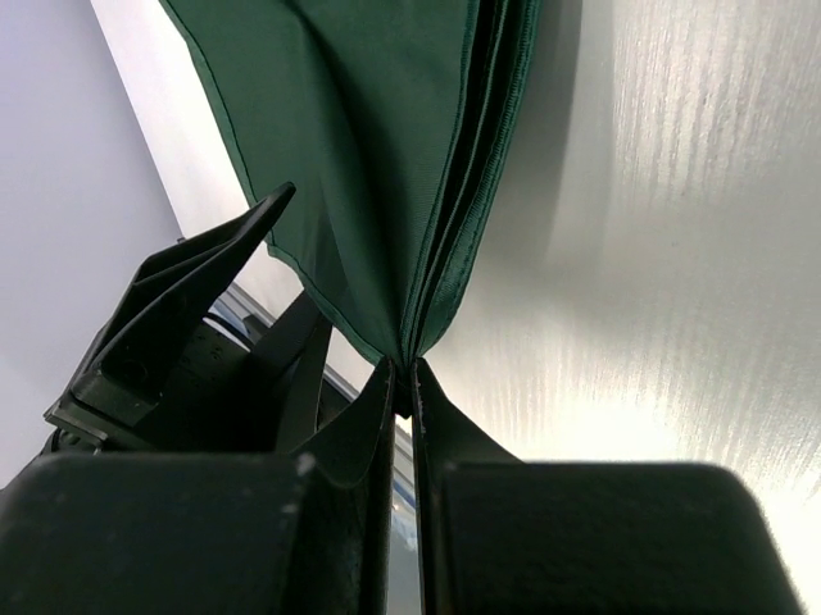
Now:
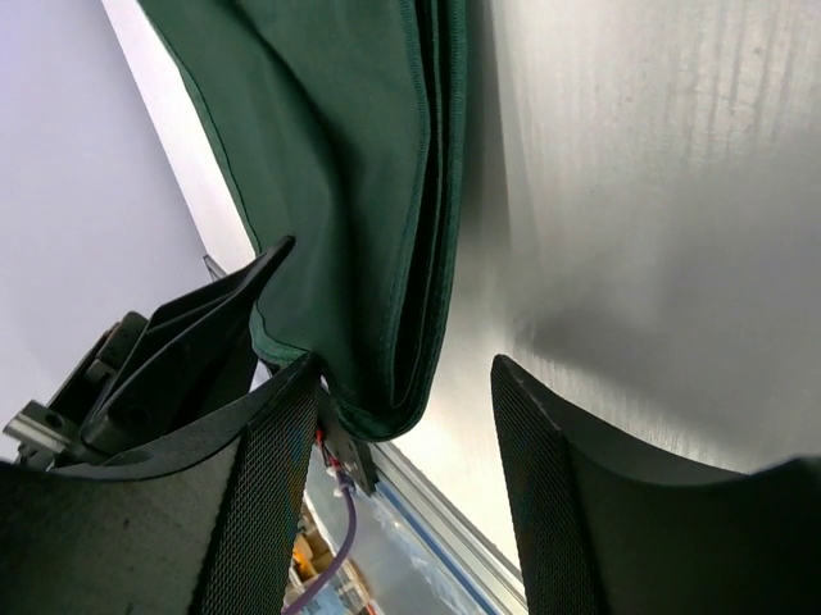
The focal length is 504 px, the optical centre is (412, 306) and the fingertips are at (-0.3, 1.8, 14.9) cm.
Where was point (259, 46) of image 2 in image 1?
[297, 19]
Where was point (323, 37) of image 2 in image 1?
[382, 23]
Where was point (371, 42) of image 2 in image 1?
[433, 33]
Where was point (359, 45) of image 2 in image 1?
[420, 34]
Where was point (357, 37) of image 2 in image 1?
[419, 26]
